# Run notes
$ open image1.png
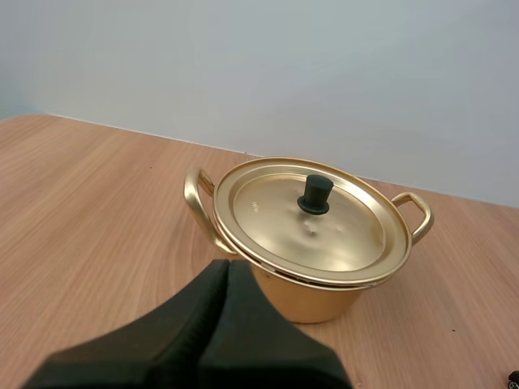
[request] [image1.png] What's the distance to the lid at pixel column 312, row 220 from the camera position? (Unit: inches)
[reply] approx. 9.9 inches
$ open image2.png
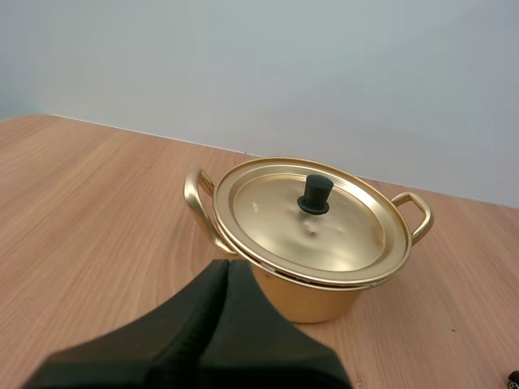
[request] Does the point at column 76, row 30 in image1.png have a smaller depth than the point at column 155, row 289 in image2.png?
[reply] no
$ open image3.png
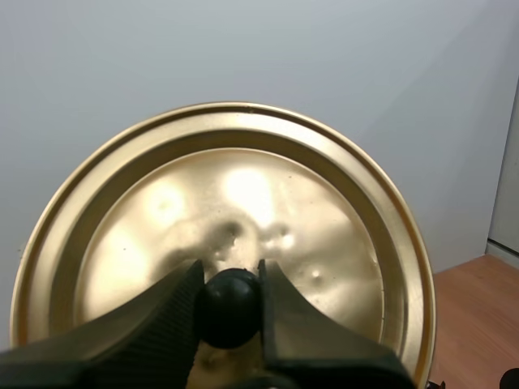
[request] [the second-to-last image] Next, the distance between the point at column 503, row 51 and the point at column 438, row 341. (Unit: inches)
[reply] approx. 14.3 inches
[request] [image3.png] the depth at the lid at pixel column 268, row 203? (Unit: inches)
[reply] approx. 6.1 inches
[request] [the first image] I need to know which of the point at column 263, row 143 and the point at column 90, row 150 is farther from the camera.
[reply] the point at column 263, row 143
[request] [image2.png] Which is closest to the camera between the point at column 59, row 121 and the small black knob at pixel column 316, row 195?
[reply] the small black knob at pixel column 316, row 195
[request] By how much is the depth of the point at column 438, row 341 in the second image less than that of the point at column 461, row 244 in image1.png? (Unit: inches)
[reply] 5.2 inches
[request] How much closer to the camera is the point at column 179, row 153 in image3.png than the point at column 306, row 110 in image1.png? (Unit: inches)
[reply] 11.5 inches
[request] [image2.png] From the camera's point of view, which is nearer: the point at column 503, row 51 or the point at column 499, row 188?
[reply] the point at column 503, row 51
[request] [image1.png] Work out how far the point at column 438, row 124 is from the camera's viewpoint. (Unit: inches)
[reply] approx. 17.7 inches
